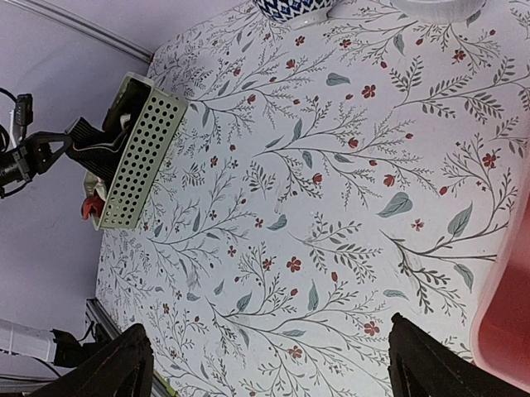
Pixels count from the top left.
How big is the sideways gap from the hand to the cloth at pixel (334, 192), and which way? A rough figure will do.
Just about 7 cm right.
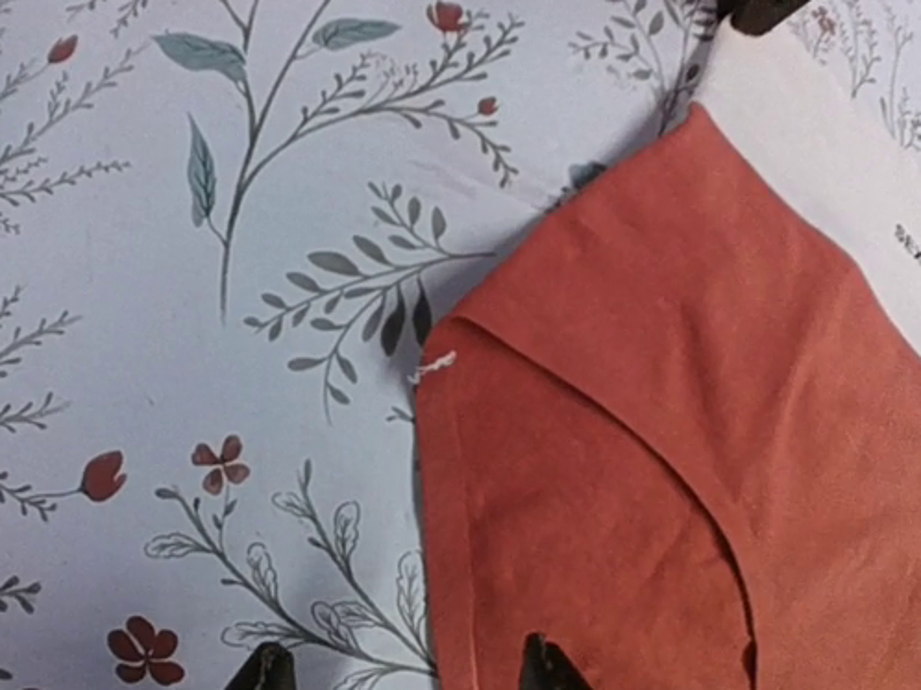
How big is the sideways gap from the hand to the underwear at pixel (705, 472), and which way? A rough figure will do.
Just about 7 cm right.
